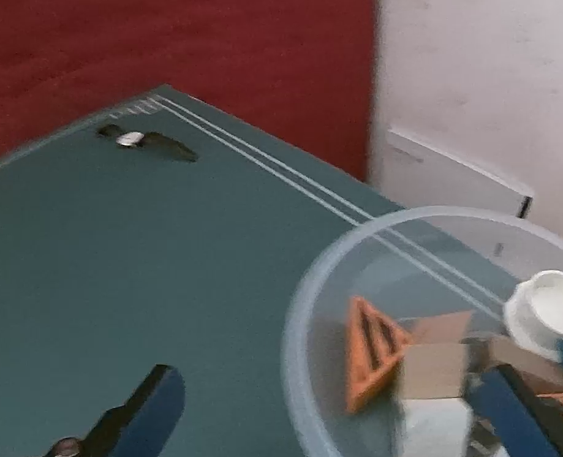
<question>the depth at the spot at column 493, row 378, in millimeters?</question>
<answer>91 mm</answer>
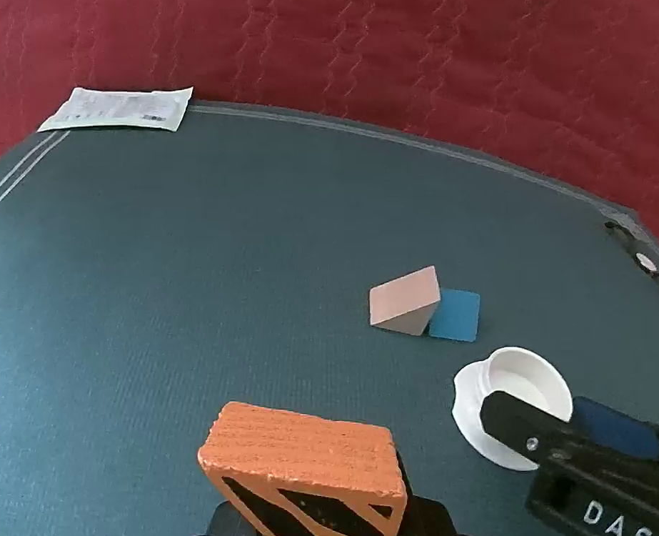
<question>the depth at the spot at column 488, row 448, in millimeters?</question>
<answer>175 mm</answer>
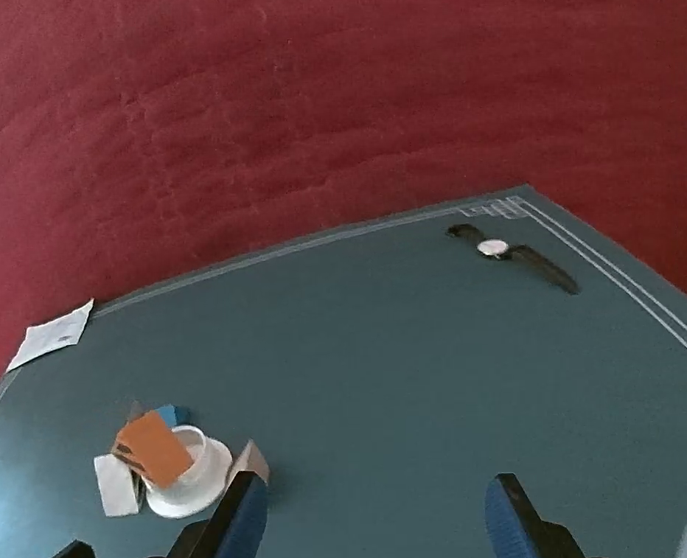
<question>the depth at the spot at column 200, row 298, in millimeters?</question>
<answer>516 mm</answer>
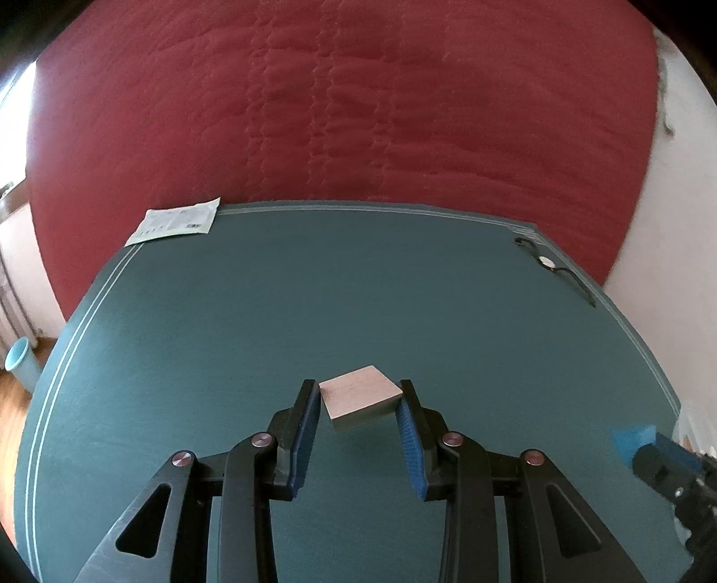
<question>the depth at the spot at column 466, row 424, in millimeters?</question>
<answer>169 mm</answer>
